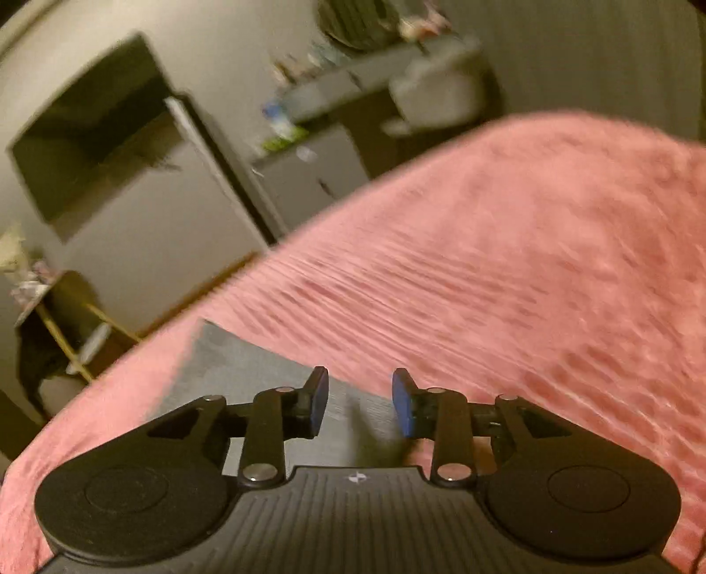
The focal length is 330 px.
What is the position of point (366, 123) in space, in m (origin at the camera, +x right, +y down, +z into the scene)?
(0.035, -0.781, 1.307)

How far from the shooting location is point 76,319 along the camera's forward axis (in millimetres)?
1365

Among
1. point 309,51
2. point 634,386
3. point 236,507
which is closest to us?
point 236,507

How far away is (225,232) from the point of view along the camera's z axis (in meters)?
1.673

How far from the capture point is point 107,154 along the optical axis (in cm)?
112.3

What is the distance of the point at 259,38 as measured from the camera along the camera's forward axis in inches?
47.40

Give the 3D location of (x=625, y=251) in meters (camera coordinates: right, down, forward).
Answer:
(0.209, -0.037, 0.191)

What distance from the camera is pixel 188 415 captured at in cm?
7.7

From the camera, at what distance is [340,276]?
325 mm

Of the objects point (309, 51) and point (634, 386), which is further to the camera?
point (309, 51)

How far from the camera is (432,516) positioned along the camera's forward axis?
45mm

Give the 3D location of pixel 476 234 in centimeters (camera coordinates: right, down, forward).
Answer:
(10.9, -6.0, 28.6)

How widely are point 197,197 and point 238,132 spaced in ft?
1.346

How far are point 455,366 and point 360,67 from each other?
1.430 metres

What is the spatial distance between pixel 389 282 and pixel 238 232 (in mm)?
1617

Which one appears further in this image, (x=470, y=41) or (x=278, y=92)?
(x=278, y=92)

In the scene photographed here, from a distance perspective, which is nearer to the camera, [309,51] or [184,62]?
[184,62]

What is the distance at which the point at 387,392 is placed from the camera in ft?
0.660

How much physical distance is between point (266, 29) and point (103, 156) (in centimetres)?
103.5

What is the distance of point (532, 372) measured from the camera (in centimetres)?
16.6

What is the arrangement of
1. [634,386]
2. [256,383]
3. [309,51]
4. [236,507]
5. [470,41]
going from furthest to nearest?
[309,51] → [470,41] → [256,383] → [634,386] → [236,507]

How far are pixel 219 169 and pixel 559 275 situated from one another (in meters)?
1.404

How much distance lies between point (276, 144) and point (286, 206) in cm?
30.1
